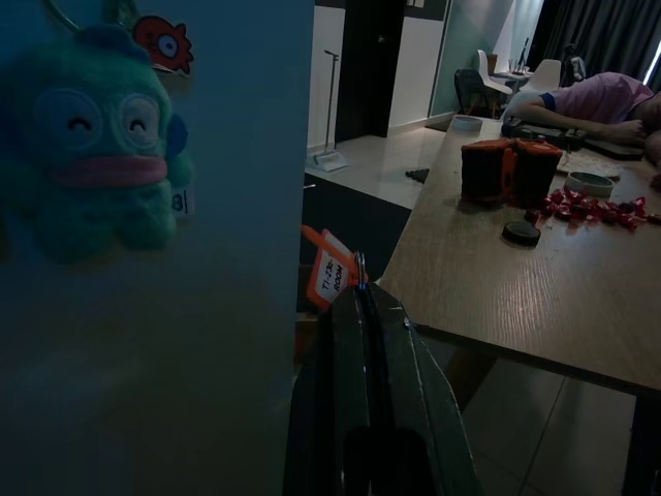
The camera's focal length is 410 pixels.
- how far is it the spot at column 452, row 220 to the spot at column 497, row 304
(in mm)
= 185
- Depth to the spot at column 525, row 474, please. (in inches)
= 36.9
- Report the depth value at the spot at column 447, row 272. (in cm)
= 42.6
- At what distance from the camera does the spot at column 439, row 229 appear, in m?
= 0.512
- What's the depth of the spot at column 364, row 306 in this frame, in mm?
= 93
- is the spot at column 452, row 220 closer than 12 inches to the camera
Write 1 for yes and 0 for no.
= 0
